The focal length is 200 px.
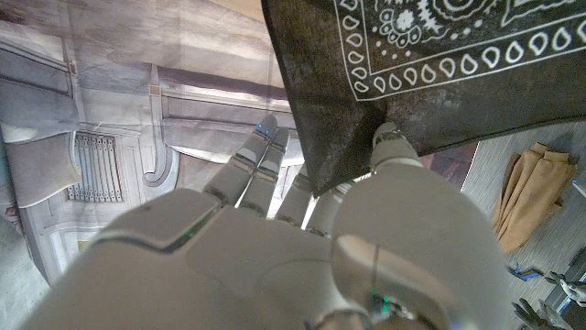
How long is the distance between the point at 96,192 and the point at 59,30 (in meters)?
0.38

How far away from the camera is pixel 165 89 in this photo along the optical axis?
1.797ft

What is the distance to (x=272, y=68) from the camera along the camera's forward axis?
0.62 m

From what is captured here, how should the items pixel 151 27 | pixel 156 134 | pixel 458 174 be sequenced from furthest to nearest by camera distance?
pixel 458 174 > pixel 156 134 > pixel 151 27

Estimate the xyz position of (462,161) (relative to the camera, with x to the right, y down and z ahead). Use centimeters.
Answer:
(83.7, -4.8, 102.8)

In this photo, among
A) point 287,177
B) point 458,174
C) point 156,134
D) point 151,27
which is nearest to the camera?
point 151,27

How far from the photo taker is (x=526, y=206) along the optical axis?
1417 millimetres

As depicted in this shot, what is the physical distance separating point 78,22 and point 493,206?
2.51 m

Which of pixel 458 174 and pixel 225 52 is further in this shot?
pixel 458 174

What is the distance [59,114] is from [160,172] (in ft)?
0.84

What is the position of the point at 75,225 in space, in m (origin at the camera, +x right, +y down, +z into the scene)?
(-0.653, 0.147, 0.600)

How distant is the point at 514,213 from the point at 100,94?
7.608ft

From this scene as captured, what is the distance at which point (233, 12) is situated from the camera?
1.785 ft

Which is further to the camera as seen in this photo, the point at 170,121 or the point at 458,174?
the point at 458,174

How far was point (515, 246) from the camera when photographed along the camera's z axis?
1.48 m

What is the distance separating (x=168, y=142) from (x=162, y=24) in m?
0.28

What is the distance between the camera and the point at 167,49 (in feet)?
1.72

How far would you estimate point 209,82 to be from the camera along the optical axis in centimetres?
57.4

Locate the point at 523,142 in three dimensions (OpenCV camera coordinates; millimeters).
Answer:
(1683, -203, 1514)

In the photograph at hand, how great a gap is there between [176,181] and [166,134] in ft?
0.46

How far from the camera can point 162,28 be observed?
509 mm

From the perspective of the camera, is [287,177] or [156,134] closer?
[156,134]

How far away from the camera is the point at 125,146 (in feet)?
1.85
